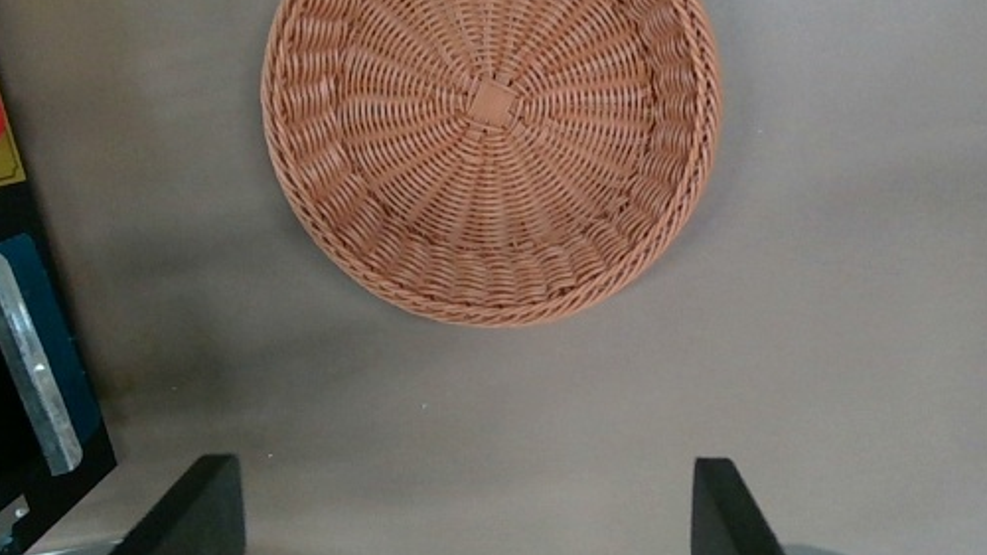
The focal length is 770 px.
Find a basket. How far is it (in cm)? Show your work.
Location: (492, 99)
Opposite edges: (263, 94), (719, 94)
Span in the image = 719 − 263 = 456 px
Physical span ≈ 29.1 cm
Depth = focal length × physical span ÷ span in the image = 770 × 29.1 ÷ 456 = 49.1 cm
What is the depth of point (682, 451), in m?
0.610
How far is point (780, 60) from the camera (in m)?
0.529
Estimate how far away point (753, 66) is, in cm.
53.0
